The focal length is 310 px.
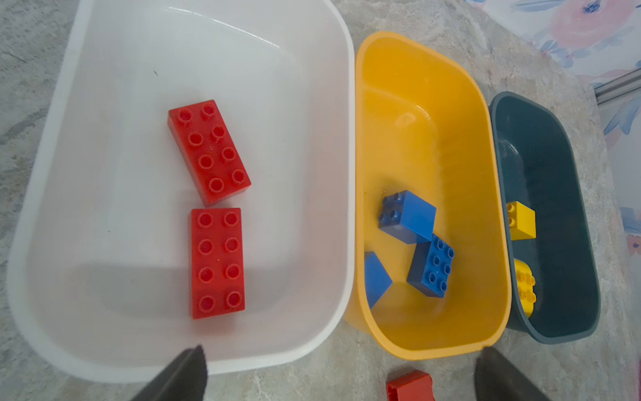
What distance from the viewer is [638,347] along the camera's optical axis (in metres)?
0.495

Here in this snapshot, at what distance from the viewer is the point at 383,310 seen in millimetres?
281

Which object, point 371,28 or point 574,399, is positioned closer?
point 371,28

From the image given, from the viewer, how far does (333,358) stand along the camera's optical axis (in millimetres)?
256

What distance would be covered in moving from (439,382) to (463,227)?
0.141m

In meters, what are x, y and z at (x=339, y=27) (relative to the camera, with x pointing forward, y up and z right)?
(0.238, 0.127, 0.015)

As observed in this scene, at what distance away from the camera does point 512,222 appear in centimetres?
34.7

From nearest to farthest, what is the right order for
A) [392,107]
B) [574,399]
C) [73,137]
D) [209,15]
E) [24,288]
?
[24,288] → [73,137] → [209,15] → [392,107] → [574,399]

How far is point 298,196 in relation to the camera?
10.31 inches

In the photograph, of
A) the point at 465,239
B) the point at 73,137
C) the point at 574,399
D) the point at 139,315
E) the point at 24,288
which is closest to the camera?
the point at 24,288

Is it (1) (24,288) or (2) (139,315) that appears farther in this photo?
(2) (139,315)

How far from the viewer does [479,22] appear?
1.495 ft

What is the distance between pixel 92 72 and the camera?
17.4 centimetres

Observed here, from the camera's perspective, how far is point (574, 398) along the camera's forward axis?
0.389 m

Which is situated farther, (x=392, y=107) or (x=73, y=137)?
(x=392, y=107)

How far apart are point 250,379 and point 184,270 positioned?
84 mm

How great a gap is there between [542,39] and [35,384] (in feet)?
2.521

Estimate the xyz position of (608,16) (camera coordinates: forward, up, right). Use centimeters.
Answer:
(48.9, 29.4, 49.3)

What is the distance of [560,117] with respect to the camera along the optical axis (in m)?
0.522

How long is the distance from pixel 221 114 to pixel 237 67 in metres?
0.056

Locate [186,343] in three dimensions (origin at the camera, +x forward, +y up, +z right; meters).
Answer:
(0.183, -0.074, -0.073)

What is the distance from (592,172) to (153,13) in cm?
69.6

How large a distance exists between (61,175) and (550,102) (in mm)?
656
